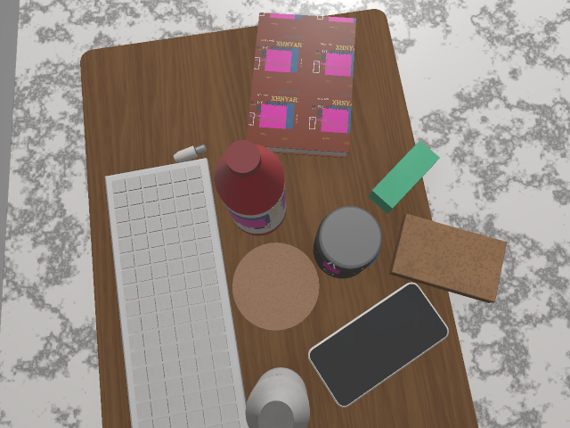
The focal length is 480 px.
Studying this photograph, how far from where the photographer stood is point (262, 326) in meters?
0.57

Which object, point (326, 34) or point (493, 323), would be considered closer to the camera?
point (493, 323)

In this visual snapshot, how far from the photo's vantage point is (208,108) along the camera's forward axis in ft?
2.08

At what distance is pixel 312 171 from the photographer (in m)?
0.61

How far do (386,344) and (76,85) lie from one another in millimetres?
524

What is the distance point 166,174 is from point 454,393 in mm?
430

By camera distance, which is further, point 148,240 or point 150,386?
point 148,240

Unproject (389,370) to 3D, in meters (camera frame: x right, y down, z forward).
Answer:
(0.120, 0.179, 0.551)

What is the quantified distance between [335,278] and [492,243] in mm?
189

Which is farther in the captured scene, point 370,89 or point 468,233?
point 370,89

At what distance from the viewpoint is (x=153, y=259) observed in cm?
57.5

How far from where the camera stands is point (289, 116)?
60.9cm

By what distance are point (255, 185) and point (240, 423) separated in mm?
279

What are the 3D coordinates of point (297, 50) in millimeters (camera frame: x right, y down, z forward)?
(17, -214, 629)

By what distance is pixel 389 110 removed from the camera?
0.63m

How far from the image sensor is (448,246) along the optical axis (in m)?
0.57

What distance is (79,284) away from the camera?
0.59 m
